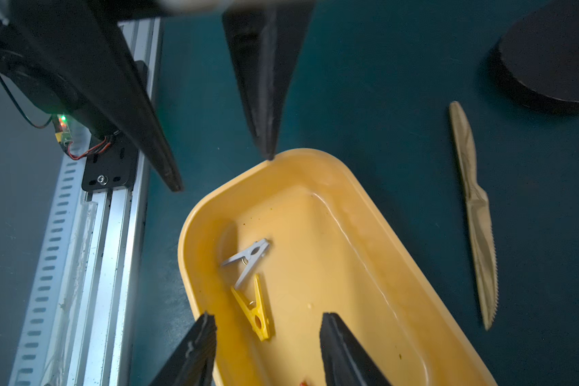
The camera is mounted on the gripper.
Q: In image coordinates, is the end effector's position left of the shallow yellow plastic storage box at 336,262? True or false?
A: True
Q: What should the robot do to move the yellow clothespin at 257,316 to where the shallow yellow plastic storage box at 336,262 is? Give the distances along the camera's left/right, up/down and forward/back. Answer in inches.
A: 3.2 inches right, 1.9 inches up and 0.4 inches forward
